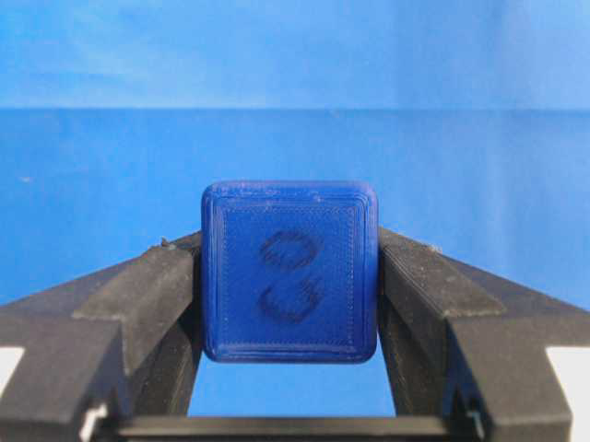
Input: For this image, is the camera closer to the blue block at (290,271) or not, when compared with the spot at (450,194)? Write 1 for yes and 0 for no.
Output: 1
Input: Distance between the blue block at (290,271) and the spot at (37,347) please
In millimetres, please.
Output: around 54 millimetres
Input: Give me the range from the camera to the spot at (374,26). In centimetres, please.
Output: around 31.0 centimetres
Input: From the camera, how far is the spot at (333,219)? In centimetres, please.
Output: around 12.5 centimetres
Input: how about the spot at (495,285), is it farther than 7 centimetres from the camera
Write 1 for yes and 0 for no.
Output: 1
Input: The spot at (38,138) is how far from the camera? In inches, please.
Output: around 12.2 inches
